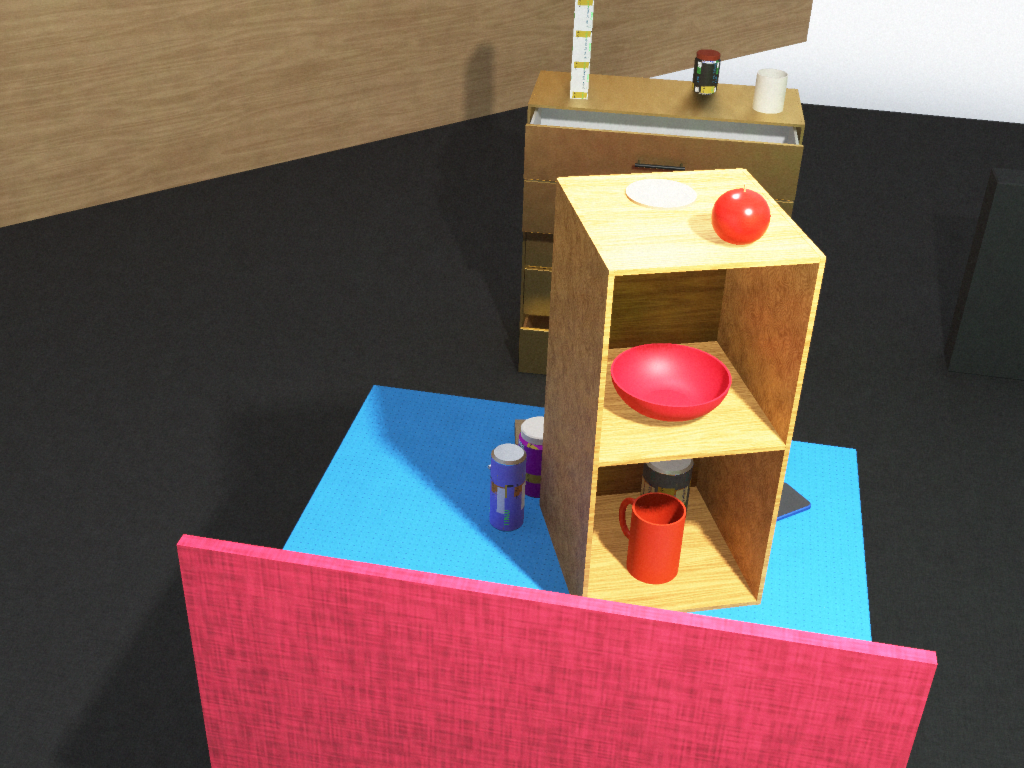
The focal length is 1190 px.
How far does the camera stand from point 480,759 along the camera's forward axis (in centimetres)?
152.7

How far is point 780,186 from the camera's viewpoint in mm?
3266

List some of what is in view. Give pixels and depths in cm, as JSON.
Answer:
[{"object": "can", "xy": [507, 487], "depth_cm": 178.7}, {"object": "mug", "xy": [652, 540], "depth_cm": 169.4}]

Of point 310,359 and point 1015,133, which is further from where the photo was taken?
point 1015,133

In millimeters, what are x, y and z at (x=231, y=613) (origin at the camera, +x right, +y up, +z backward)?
(-346, -283, -1475)

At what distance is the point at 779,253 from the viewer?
1426 millimetres

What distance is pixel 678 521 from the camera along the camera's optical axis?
168.7 centimetres

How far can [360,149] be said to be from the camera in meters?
5.333

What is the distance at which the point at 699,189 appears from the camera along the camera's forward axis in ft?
5.191

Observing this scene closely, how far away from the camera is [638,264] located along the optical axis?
139.0 centimetres

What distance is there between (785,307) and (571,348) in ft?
0.927

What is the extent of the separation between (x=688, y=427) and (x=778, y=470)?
133mm

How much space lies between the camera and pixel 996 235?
3593mm

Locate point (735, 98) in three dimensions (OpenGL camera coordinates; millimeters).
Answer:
(651, 832, -3482)

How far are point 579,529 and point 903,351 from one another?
8.679ft

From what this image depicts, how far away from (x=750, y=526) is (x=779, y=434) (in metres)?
0.190

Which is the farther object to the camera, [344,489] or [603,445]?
[344,489]

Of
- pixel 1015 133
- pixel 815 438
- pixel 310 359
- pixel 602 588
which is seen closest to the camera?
pixel 602 588
